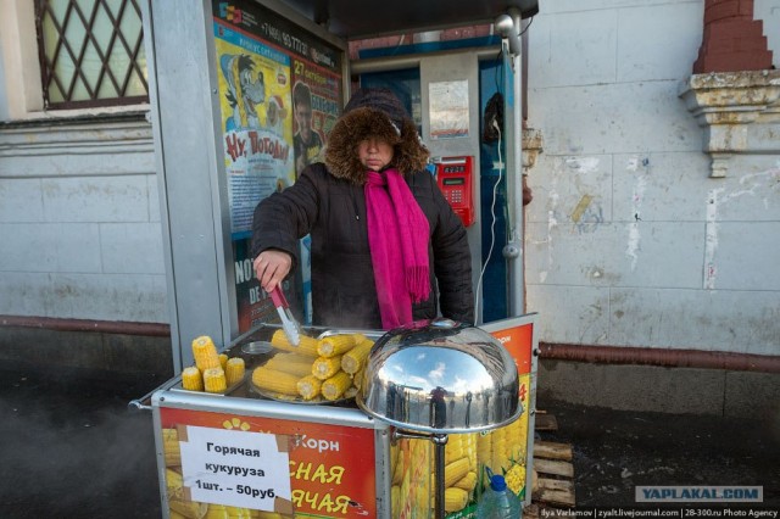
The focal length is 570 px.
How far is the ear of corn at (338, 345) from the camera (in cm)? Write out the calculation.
Edges: (317, 348), (355, 340)
Physical size ≈ 10.6 cm
Apparent size = √((355 - 317)² + (348 - 340)²) = 39 px
Distance from the camera = focal length · physical size / apparent size = 570 · 10.6 / 39 = 154.9 cm
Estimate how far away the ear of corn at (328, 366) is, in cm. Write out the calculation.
Edges: (311, 368), (340, 368)
Physical size ≈ 7.7 cm
Apparent size = 340 - 311 = 29 px
Distance from the camera = focal length · physical size / apparent size = 570 · 7.7 / 29 = 151.3 cm
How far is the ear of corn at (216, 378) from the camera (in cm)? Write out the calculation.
Edges: (214, 367), (214, 393)
Physical size ≈ 7.2 cm
Apparent size = 393 - 367 = 26 px
Distance from the camera = focal length · physical size / apparent size = 570 · 7.2 / 26 = 157.8 cm
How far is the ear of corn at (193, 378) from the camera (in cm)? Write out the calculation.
Edges: (193, 365), (193, 390)
Physical size ≈ 6.9 cm
Apparent size = 390 - 365 = 25 px
Distance from the camera = focal length · physical size / apparent size = 570 · 6.9 / 25 = 157.3 cm
